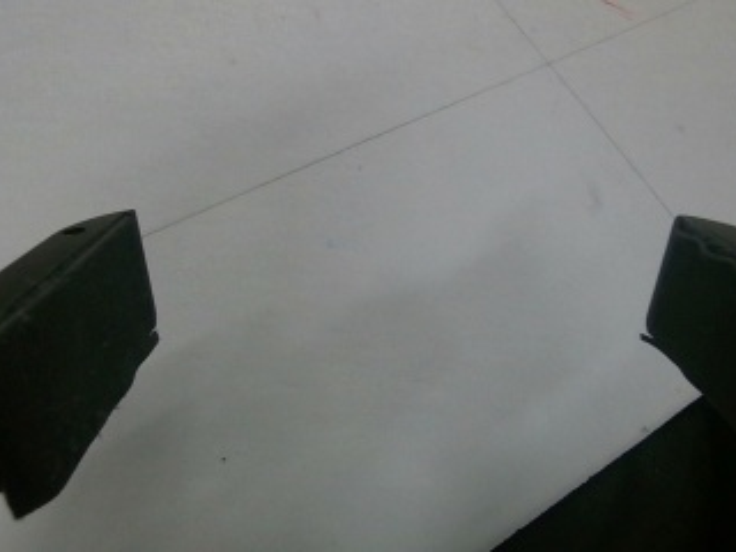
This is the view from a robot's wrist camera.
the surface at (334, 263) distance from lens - 5.2 inches
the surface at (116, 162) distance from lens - 5.3 inches
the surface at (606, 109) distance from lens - 6.4 inches
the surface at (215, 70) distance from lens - 5.9 inches
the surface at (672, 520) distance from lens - 4.7 inches
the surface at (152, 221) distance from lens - 5.1 inches
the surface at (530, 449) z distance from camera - 4.8 inches
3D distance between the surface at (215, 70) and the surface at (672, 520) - 6.8 inches
